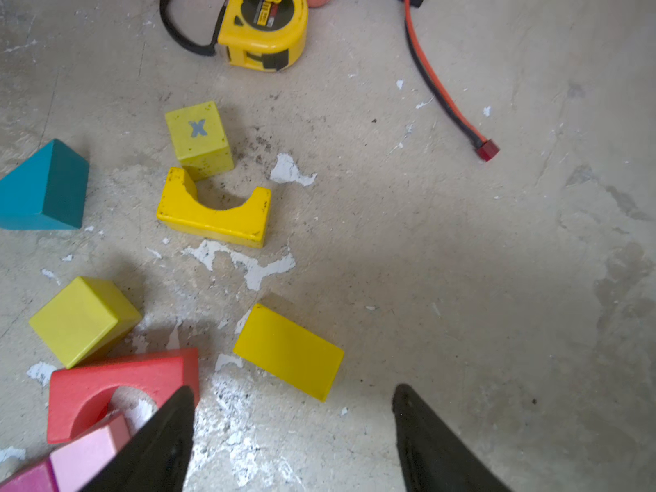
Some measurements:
The estimated depth of the yellow brick from the camera is 15.5 centimetres.
The straight-line distance between the gripper tips and the yellow arch is 9.5 centimetres.
